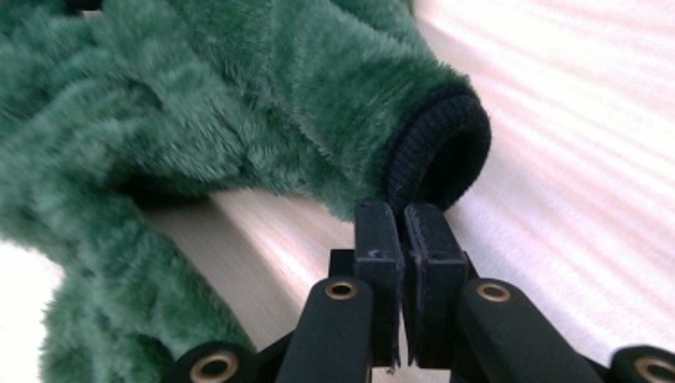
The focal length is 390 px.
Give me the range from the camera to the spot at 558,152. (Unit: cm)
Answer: Somewhere near 13.9 centimeters.
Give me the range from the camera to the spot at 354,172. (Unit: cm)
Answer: Somewhere near 10.1 centimeters.
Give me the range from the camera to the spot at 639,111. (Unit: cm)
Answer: Somewhere near 14.1 centimeters.
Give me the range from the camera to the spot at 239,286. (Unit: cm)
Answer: Somewhere near 13.7 centimeters.
